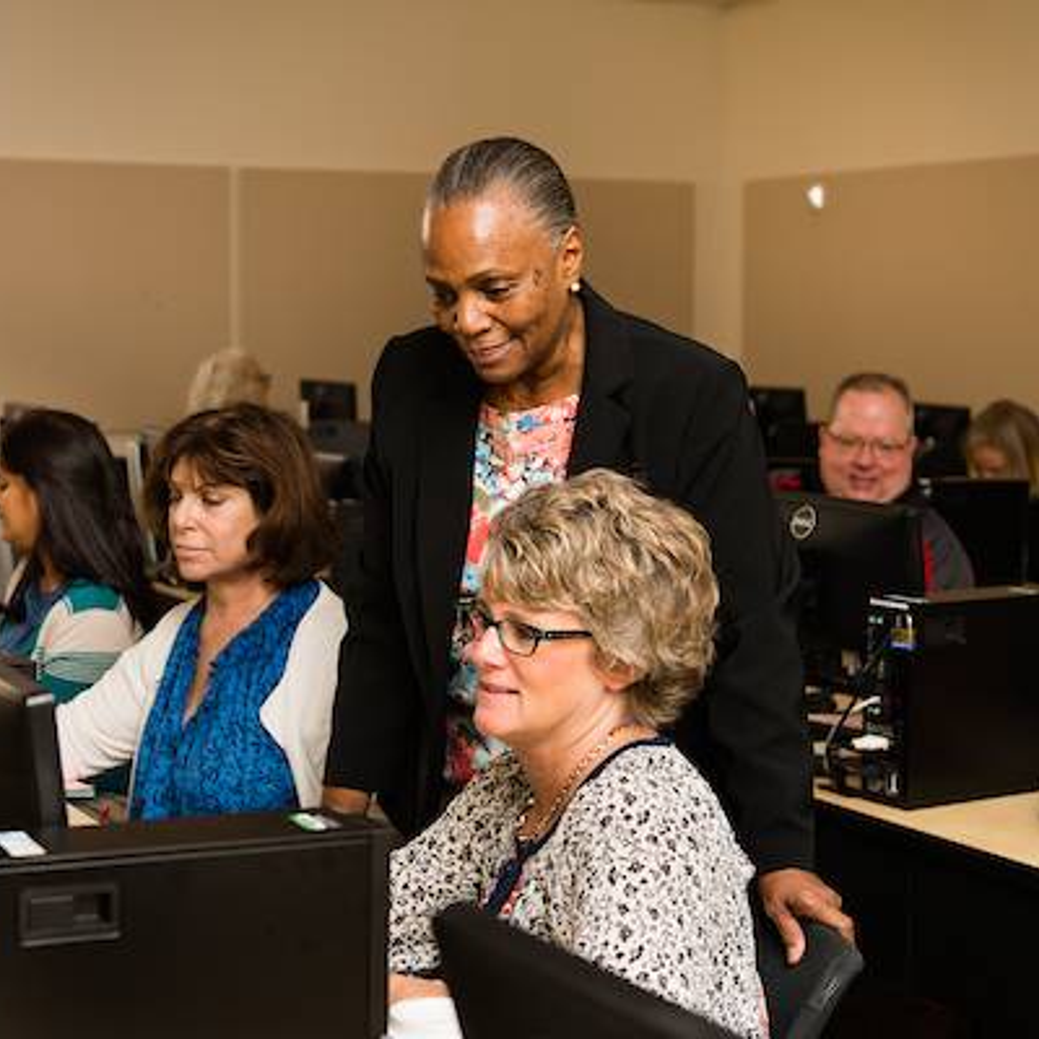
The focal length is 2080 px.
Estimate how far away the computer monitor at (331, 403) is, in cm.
909.4
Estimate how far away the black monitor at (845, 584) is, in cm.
384.0
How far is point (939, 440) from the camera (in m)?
8.64
